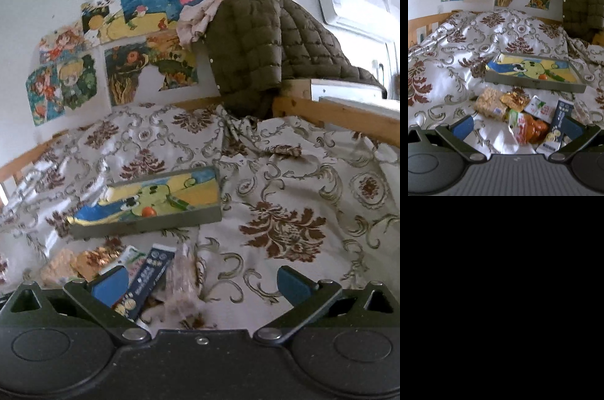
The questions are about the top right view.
* **camera depth of the green pen located at (554,76) (cm):** 52
* **true width of the rice-crisp bar located at (491,103) (cm):** 7
* **more distant of the shallow grey tray located at (534,82) / the gold crinkled packet located at (515,100):** shallow grey tray
